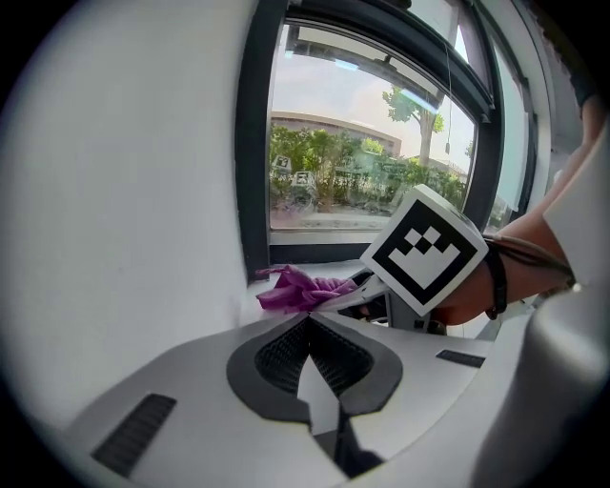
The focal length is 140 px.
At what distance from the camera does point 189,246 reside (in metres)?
0.087

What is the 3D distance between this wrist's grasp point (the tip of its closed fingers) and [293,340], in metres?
0.035

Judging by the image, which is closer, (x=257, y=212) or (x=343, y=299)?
(x=343, y=299)

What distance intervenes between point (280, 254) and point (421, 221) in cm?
27.0

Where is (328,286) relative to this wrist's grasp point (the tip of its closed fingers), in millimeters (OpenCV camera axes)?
(22, 7, 83)

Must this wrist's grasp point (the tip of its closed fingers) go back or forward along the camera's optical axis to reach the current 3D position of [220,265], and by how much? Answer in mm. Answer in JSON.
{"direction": "forward", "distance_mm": 34}

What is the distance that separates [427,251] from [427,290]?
0.027 m

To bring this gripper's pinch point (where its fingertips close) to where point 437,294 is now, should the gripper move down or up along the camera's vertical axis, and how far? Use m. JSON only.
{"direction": "up", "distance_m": 0.018}

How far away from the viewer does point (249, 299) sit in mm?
231

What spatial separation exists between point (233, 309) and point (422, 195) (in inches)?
9.13

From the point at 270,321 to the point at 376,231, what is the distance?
423 millimetres

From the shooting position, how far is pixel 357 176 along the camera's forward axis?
1.163ft

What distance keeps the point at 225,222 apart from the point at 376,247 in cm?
16.2

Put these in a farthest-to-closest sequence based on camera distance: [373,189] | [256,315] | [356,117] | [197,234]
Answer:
[373,189] → [356,117] → [256,315] → [197,234]

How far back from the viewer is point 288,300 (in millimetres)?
189

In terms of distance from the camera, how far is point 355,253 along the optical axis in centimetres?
35.1

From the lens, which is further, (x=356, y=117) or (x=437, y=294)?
(x=356, y=117)

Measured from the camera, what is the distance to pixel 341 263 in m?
0.347

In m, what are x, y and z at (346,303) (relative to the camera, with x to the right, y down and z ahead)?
(0.040, 0.062, 0.137)

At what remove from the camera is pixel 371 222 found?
1.406 feet

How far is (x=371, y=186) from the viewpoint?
14.66 inches

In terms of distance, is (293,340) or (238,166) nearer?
(293,340)

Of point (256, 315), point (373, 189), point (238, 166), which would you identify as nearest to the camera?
point (238, 166)

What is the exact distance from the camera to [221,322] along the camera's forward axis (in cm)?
13.2

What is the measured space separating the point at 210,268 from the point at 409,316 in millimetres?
185

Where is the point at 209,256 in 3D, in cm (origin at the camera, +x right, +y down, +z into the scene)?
(-9.0, 1.3, 11.9)

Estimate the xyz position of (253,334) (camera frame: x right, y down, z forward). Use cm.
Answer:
(-3.1, 5.3, 7.2)
